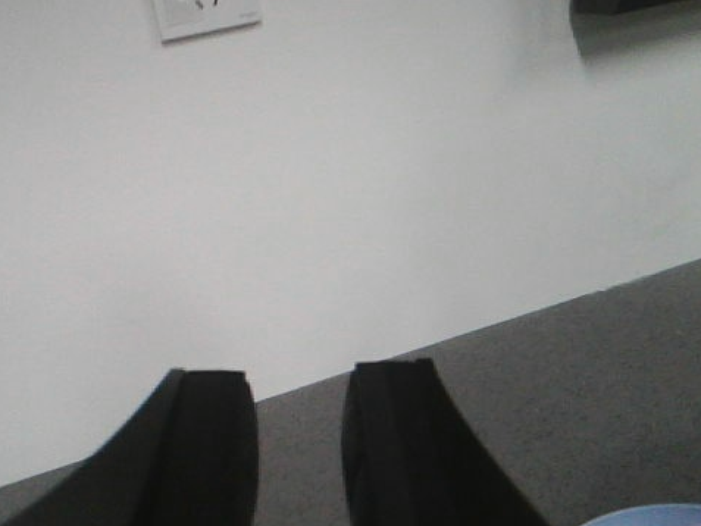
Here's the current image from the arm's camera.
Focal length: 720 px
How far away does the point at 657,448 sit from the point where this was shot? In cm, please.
About 60.4 cm.

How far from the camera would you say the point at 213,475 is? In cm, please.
About 8.6 cm.

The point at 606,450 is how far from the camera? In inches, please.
About 24.0 in.

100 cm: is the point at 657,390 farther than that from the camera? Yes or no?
No.

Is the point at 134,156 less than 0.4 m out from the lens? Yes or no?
No.

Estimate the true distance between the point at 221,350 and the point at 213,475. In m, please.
About 0.618 m.

